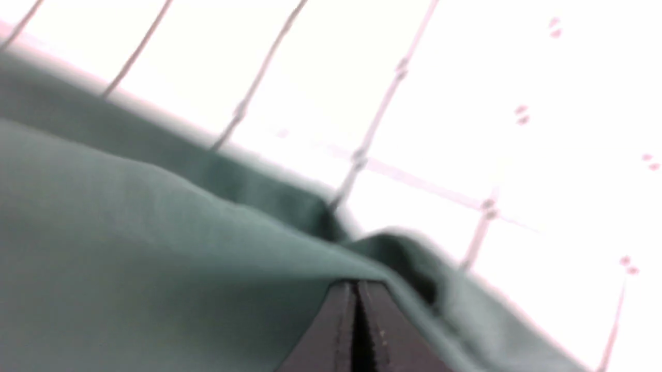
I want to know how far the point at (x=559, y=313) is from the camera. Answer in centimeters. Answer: Roughly 15.3 cm
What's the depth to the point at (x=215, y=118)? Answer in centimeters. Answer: Roughly 17.0 cm
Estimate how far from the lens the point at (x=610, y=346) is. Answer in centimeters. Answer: Roughly 15.1 cm
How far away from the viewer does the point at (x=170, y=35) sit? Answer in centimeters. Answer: Roughly 18.0 cm
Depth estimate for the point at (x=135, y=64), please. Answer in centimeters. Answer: Roughly 17.5 cm
